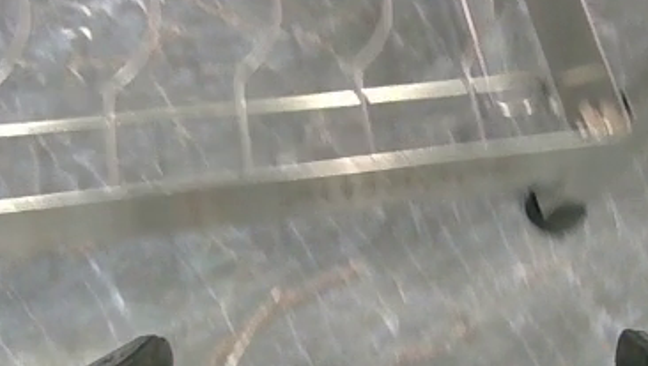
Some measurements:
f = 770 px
* **depth at the surface at [310, 342]:** 25.9 centimetres
* **3D distance between the surface at [46, 103] and the surface at [413, 188]:** 13.5 centimetres
* **the surface at [46, 236] depth value:** 26.3 centimetres
* **camera depth of the surface at [381, 175]:** 29.0 centimetres
* **depth reading for the surface at [48, 76]:** 29.2 centimetres
